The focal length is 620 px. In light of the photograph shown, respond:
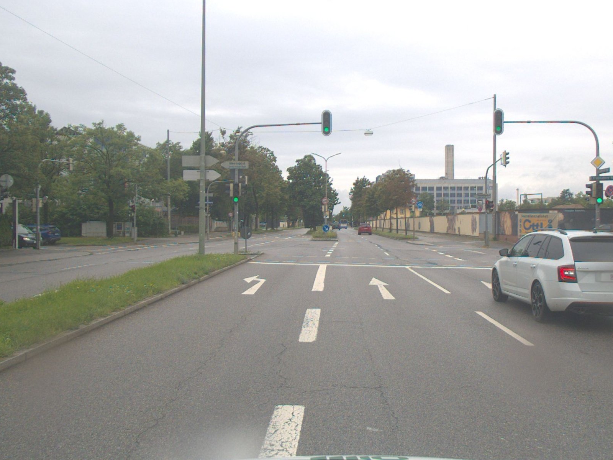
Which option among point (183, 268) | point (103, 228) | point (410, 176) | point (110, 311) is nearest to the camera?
point (110, 311)

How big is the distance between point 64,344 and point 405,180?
183ft

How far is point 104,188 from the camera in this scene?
56.1m

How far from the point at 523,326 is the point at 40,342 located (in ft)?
22.4

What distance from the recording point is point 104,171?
57.1m

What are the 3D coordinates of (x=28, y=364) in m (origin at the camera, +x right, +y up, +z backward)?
(-2.96, -1.36, -6.69)

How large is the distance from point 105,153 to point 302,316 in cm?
5470

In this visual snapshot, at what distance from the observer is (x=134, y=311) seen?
10316mm

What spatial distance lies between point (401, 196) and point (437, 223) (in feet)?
55.7

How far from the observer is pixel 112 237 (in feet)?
188

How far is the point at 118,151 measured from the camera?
57.1 m

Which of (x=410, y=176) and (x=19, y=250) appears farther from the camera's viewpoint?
(x=410, y=176)

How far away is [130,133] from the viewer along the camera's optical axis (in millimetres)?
56842

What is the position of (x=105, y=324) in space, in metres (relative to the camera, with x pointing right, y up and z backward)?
(-2.90, -1.30, -9.05)

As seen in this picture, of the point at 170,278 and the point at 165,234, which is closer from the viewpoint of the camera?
the point at 170,278

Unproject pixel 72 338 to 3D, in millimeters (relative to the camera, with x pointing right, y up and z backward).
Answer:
(-2930, -1297, -7857)

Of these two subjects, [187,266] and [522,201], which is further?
[522,201]

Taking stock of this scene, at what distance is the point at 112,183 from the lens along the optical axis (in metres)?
55.5

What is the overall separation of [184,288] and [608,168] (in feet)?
63.0

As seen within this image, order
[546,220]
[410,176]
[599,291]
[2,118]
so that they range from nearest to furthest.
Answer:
[599,291] < [2,118] < [546,220] < [410,176]

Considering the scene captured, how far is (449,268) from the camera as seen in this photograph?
21.6 m

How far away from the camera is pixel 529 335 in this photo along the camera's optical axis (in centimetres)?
868

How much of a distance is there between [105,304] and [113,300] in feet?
0.86
